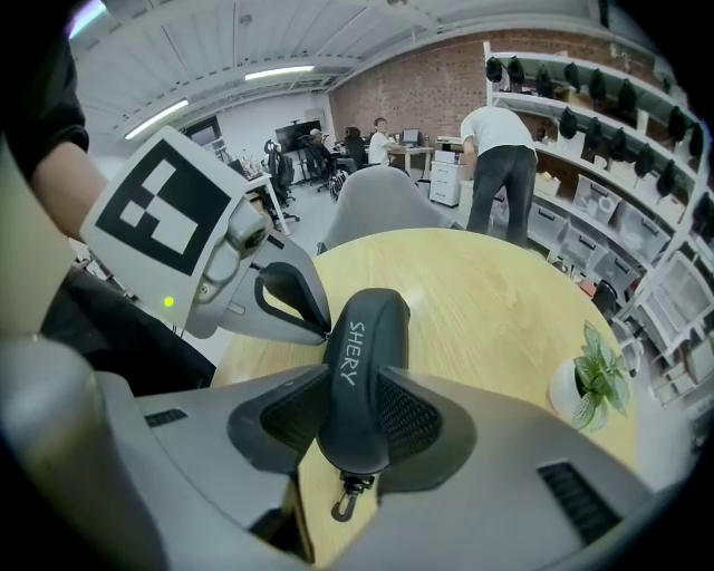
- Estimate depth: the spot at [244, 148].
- approx. 341.9 cm
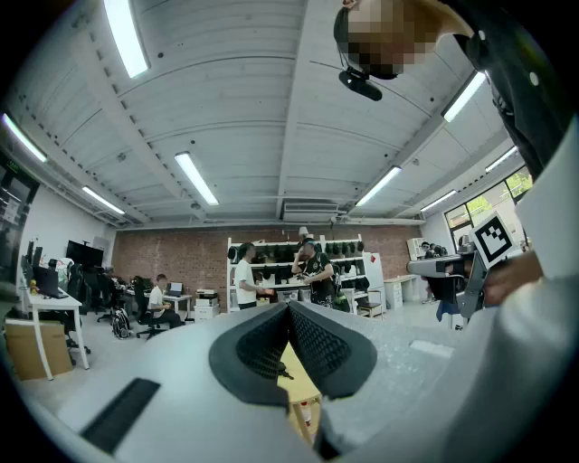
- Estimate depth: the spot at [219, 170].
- approx. 213.5 cm
